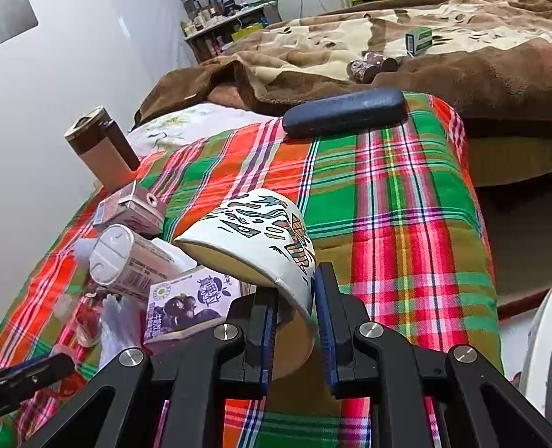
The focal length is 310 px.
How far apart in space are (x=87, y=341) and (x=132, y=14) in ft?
7.042

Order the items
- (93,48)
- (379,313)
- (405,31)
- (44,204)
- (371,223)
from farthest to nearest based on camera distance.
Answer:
(93,48)
(44,204)
(405,31)
(371,223)
(379,313)

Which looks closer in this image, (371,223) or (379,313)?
(379,313)

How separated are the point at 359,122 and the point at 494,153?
0.365 metres

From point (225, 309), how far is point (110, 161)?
0.401 m

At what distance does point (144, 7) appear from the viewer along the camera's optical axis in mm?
1640

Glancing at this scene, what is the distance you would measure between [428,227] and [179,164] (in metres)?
0.360

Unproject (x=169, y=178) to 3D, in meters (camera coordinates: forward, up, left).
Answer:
(0.417, 0.062, 0.153)

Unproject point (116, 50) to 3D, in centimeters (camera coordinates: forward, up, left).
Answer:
(145.6, 101.6, 98.2)

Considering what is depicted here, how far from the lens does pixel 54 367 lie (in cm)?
16.3

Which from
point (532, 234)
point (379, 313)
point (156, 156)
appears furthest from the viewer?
point (532, 234)

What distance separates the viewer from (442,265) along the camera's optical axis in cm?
16.6

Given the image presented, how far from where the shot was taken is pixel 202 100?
862mm

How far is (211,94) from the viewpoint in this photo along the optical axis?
2.770 ft

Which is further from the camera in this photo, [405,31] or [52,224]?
[52,224]

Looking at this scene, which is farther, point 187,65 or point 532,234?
point 187,65

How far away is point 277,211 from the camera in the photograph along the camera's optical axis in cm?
12.9

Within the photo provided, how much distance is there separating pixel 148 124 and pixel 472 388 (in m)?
0.933

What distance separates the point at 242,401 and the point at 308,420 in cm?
4.1

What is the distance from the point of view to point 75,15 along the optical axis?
44.44 inches

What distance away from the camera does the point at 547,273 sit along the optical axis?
0.488 metres

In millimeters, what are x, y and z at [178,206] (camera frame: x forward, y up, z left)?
(343, 19, 112)

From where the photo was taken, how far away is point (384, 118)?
0.988 feet
